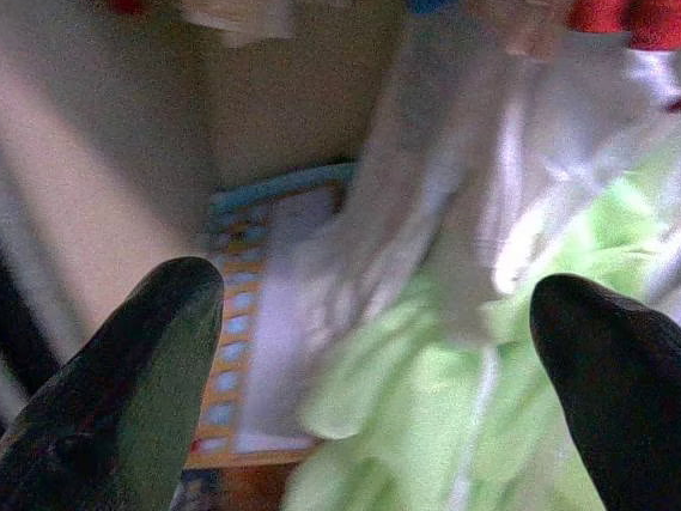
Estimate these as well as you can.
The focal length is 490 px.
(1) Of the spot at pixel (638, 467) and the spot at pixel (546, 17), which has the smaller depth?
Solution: Of the spot at pixel (638, 467) and the spot at pixel (546, 17), the shallower in depth is the spot at pixel (638, 467).
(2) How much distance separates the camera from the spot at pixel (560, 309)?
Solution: Measured from the camera, the spot at pixel (560, 309) is 9.0 centimetres away.
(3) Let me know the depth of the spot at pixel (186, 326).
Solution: The range from the camera to the spot at pixel (186, 326) is 7.9 centimetres.
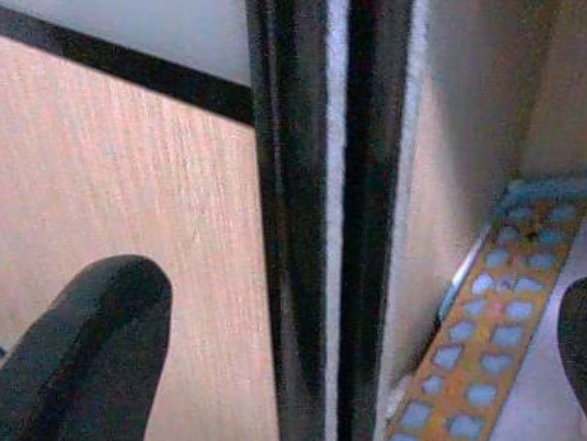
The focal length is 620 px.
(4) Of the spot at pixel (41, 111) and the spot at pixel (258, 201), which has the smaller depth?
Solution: Of the spot at pixel (41, 111) and the spot at pixel (258, 201), the shallower in depth is the spot at pixel (258, 201).
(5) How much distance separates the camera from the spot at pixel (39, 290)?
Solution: Measured from the camera, the spot at pixel (39, 290) is 61.1 centimetres away.
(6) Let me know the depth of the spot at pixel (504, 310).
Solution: The range from the camera to the spot at pixel (504, 310) is 60.8 centimetres.
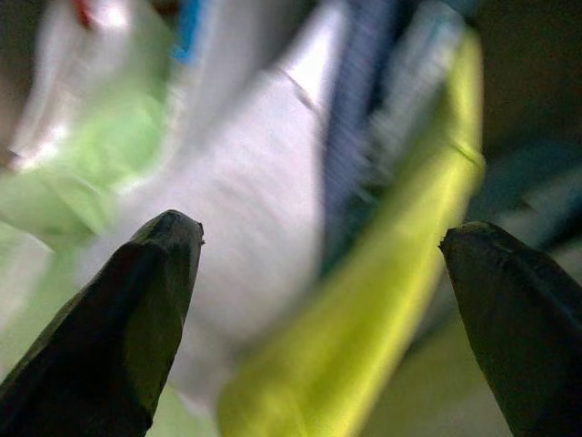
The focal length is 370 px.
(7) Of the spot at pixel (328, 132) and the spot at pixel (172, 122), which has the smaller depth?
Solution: Of the spot at pixel (328, 132) and the spot at pixel (172, 122), the shallower in depth is the spot at pixel (328, 132).
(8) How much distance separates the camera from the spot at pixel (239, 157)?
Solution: Measured from the camera, the spot at pixel (239, 157) is 14.3 centimetres away.
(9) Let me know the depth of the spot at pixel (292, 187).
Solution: The range from the camera to the spot at pixel (292, 187) is 14.2 centimetres.
